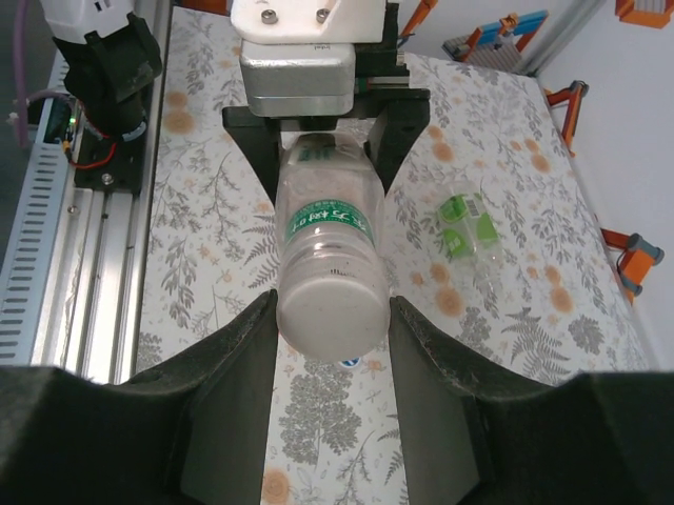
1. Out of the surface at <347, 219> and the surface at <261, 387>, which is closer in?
the surface at <261, 387>
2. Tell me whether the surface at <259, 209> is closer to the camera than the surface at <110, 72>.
nope
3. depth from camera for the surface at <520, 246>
64.2 cm
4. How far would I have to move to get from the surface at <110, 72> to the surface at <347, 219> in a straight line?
36.5 cm
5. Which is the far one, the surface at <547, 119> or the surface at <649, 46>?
the surface at <547, 119>
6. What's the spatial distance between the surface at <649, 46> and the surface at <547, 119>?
18.4 cm
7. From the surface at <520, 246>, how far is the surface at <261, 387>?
61.2 cm
